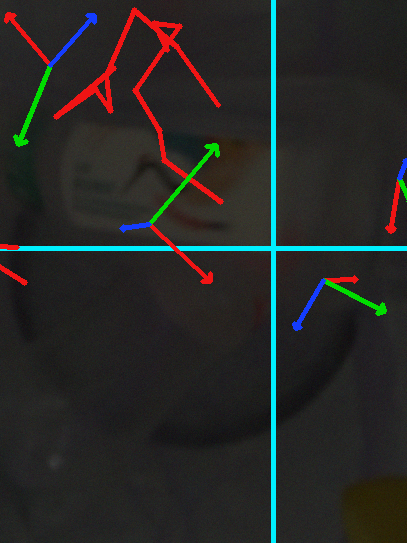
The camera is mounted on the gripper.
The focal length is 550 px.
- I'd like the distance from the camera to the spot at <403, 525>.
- 84 millimetres
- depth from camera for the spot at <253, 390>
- 350 millimetres
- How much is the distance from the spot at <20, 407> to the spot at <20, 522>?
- 42 millimetres
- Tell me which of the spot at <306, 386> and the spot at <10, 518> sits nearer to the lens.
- the spot at <10, 518>
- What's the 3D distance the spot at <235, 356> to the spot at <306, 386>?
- 48 millimetres
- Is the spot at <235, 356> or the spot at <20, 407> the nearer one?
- the spot at <20, 407>
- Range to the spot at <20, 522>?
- 203 millimetres
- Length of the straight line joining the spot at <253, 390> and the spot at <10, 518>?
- 181 millimetres
